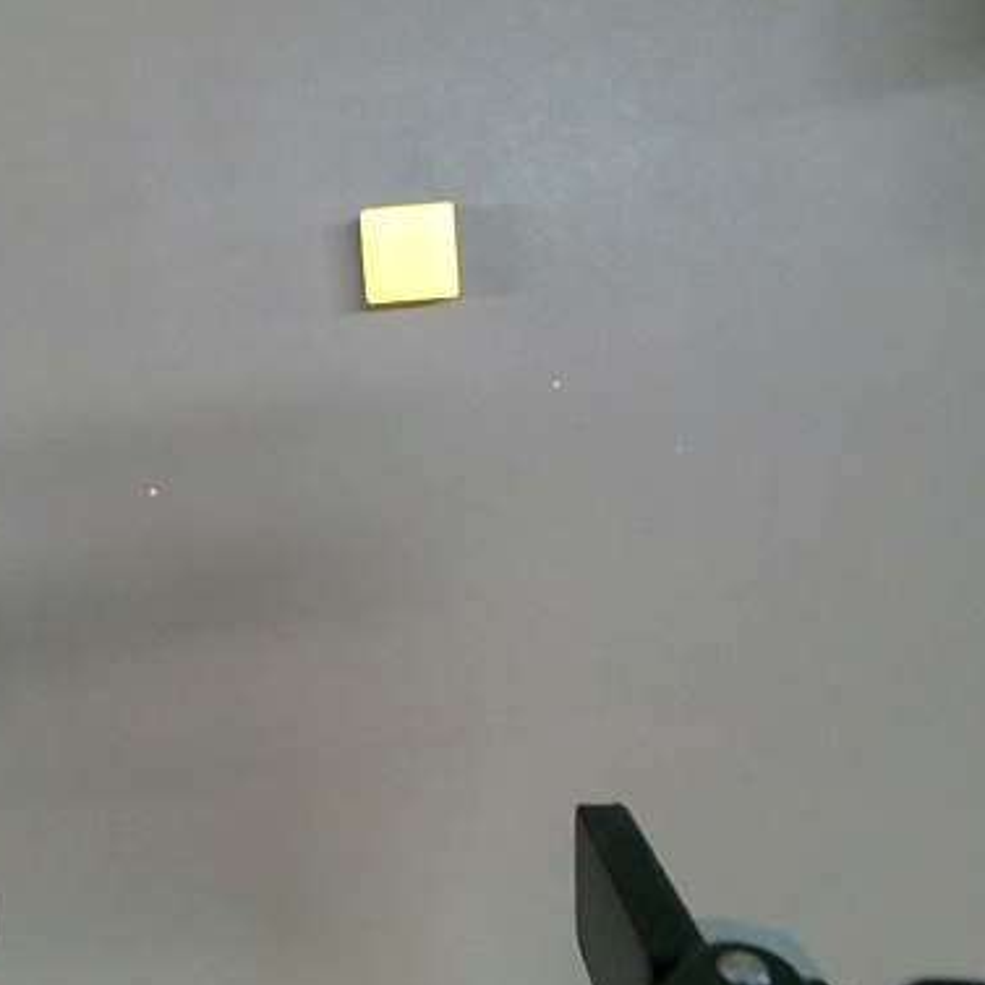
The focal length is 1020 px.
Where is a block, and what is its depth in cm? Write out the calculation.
Pixel: (411, 252)
Edge pixels: (405, 203), (413, 305)
Apparent span = sqrt((413 - 405)^2 + (305 - 203)^2) = 102 px
Physical span ≈ 5.3 cm
Distance = focal length * physical span / apparent span = 1020 * 5.3 / 102 = 53.0 cm
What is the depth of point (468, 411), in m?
0.593
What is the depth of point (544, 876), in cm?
64.5
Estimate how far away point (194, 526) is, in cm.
61.0
